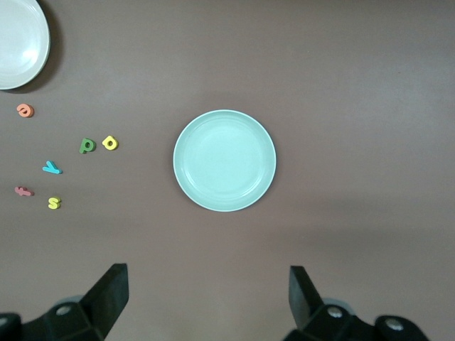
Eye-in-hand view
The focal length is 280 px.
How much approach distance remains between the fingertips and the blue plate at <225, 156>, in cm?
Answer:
Still 39.6 centimeters.
